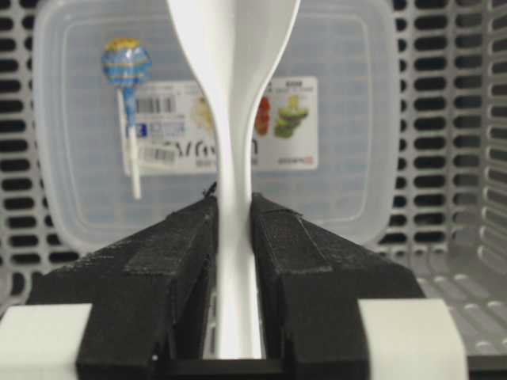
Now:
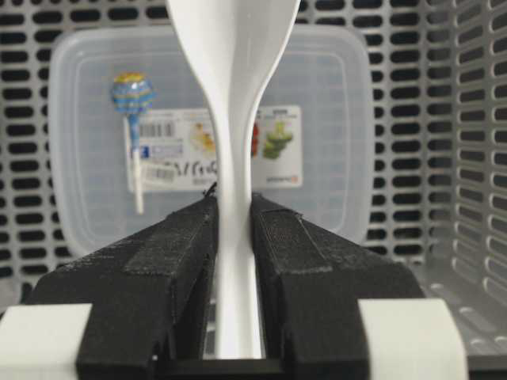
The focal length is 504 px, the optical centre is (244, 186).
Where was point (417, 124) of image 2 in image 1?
[443, 100]
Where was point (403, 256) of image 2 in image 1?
[424, 243]
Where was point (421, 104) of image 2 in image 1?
[447, 77]
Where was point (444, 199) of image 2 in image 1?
[470, 182]
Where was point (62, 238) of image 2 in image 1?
[52, 225]
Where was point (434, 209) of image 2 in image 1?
[459, 193]
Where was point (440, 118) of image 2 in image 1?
[469, 92]
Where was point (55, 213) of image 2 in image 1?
[44, 198]
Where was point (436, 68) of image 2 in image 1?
[465, 36]
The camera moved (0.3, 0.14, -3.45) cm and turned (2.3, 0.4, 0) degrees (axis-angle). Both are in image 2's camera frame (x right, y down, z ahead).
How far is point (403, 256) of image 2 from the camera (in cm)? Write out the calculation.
In image 1: (424, 243)
Lens distortion: small
With the camera's turn undone = (424, 243) rotated by (-2.3, -0.4, 0) degrees = (421, 263)
Disparity in x = 421 − 403 = 18 px
Pixels from centre = 421 − 244 = 177 px
Depth = (focal length × move right − pixels from centre × move ahead) ÷ disparity = (504 × 0.3 − 177 × (-3.45)) ÷ 18 = (151.2 − (-610.65)) ÷ 18 = 761.85 ÷ 18 = 42.3 cm
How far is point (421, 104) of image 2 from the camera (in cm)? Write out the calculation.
In image 1: (447, 77)
Lens distortion: small
With the camera's turn undone = (447, 77) rotated by (-2.3, -0.4, 0) degrees = (441, 98)
Disparity in x = 441 − 421 = 20 px
Pixels from centre = 441 − 244 = 197 px
Depth = (focal length × move right − pixels from centre × move ahead) ÷ disparity = (504 × 0.3 − 197 × (-3.45)) ÷ 20 = (151.2 − (-679.65)) ÷ 20 = 830.85 ÷ 20 = 41.5 cm
